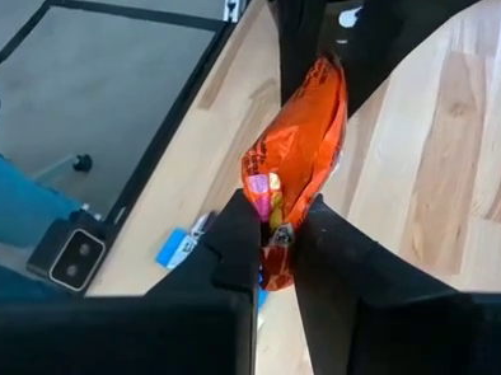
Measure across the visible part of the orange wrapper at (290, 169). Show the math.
Real span ≈ 2.0 cm
Endpoints: (246, 154), (324, 182)
Span in pixels = √((324 − 246)² + (182 − 154)²) = 83 px
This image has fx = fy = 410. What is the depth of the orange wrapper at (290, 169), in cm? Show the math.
Distance = focal length × real span ÷ span in pixels = 410 × 2.0 ÷ 83 = 9.9 cm
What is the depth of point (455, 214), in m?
0.32
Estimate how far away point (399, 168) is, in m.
0.35
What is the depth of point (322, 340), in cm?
7.5
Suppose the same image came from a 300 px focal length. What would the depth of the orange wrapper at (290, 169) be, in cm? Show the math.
Distance = focal length × real span ÷ span in pixels = 300 × 2.0 ÷ 83 = 7.2 cm
